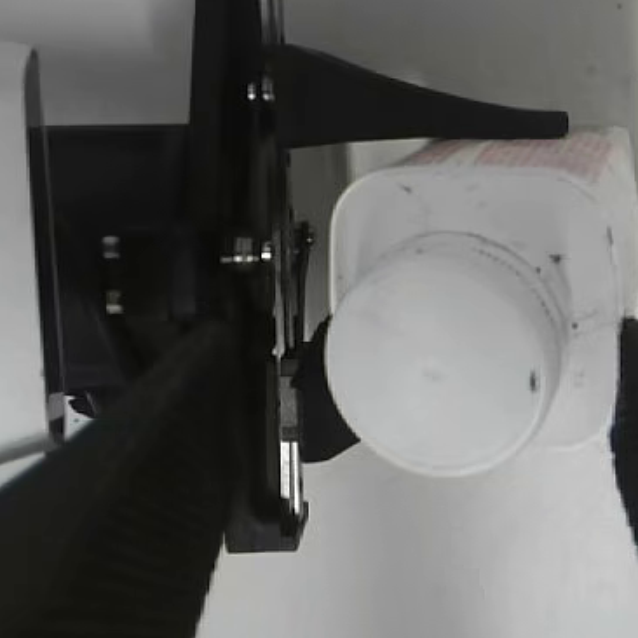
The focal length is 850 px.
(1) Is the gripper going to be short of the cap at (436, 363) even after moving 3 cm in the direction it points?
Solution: No.
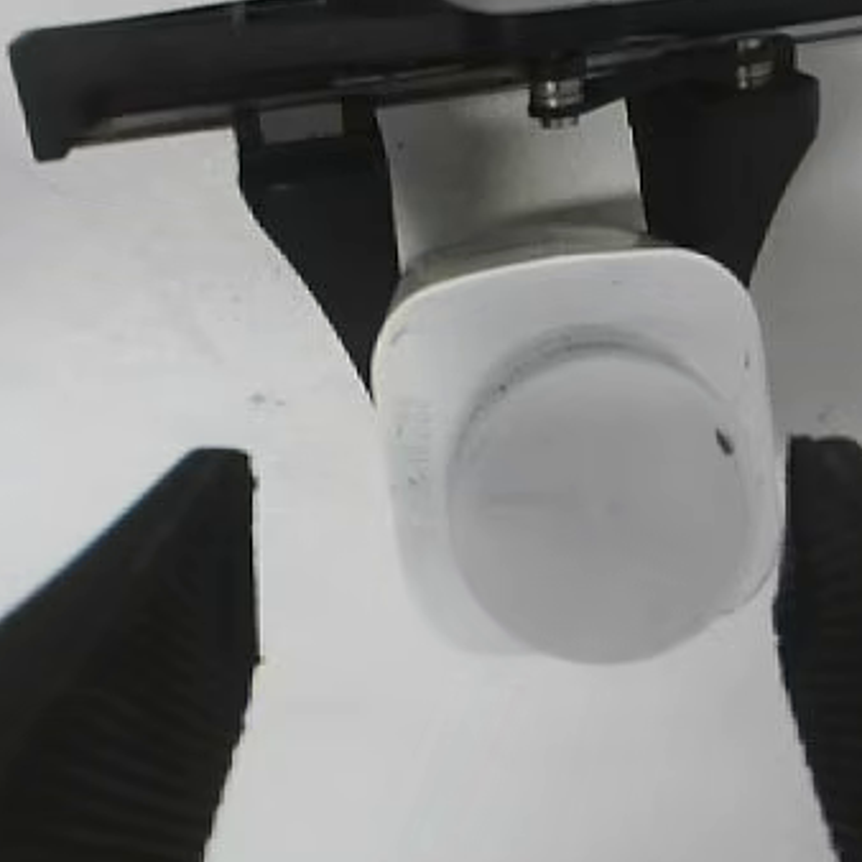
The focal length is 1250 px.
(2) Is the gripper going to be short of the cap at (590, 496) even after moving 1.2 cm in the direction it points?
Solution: Yes.
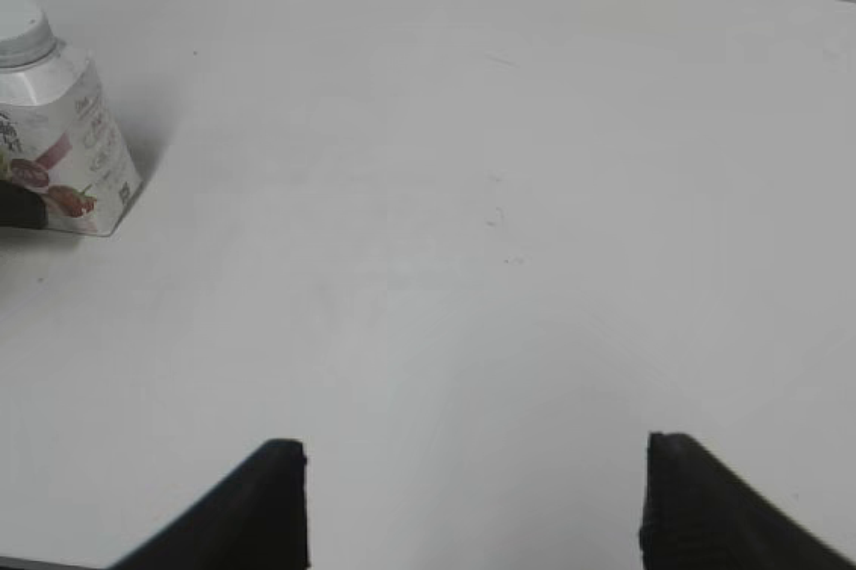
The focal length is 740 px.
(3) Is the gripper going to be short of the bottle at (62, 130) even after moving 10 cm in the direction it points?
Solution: Yes.
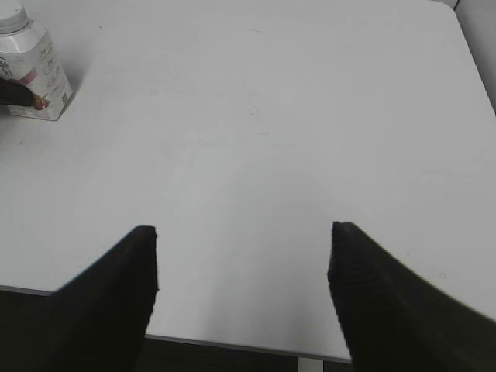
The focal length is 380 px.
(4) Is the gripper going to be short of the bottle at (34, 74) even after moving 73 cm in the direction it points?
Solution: No.
